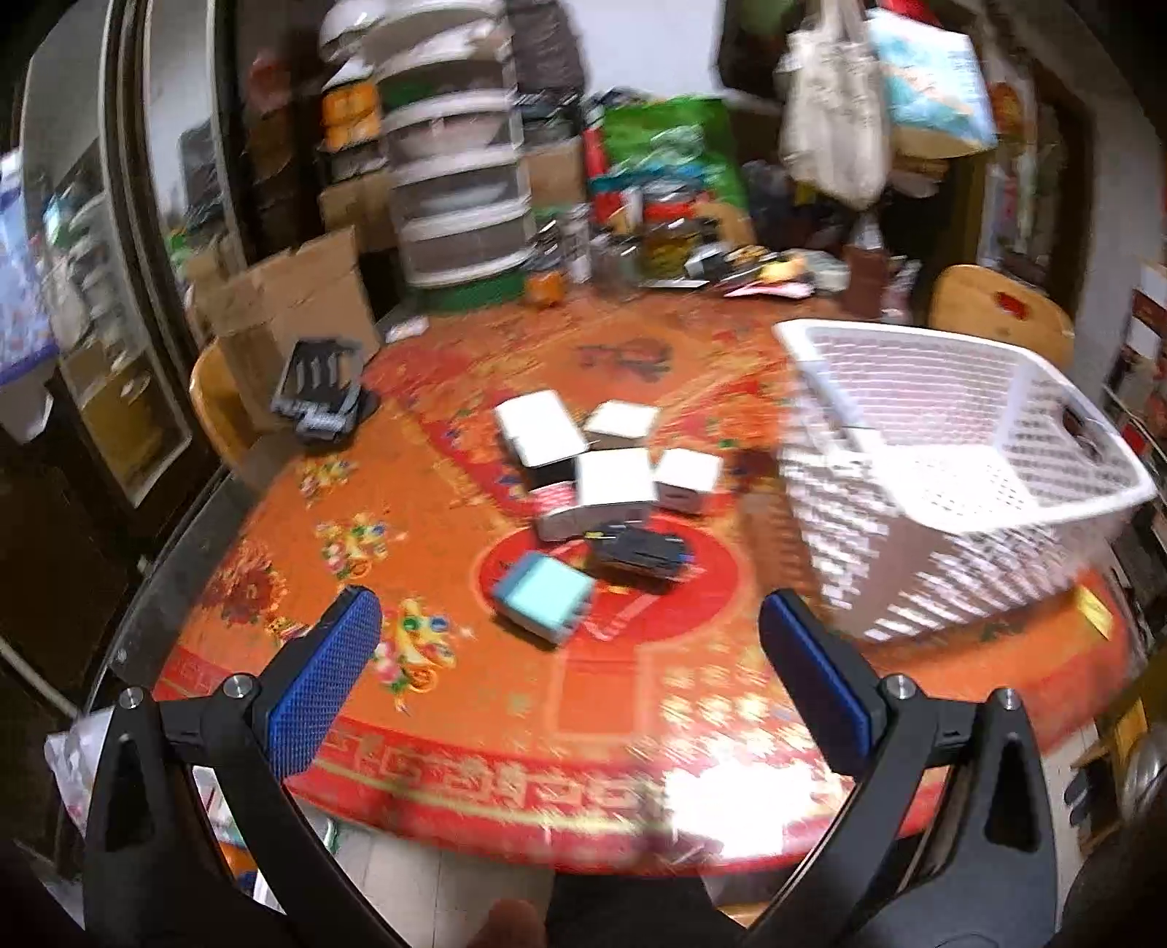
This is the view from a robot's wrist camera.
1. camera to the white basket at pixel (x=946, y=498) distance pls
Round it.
around 0.28 m
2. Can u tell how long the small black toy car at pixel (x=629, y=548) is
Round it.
around 0.07 m
